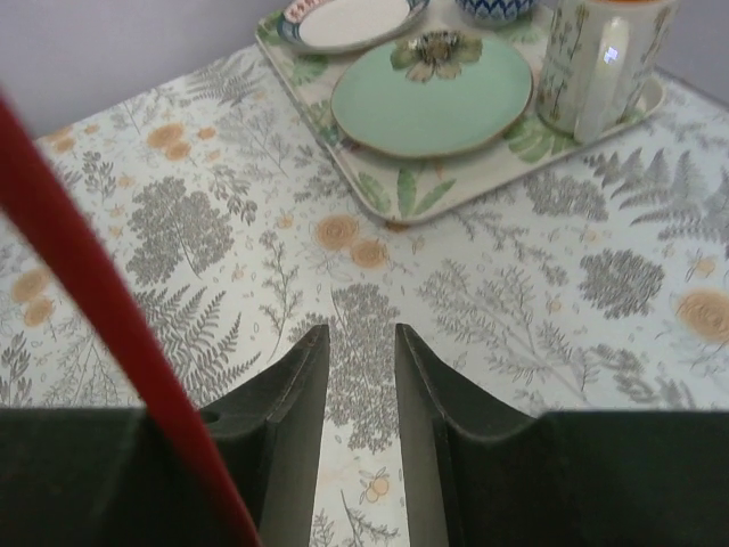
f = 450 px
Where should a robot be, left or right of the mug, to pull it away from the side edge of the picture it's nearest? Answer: left
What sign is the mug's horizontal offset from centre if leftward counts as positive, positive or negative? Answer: negative
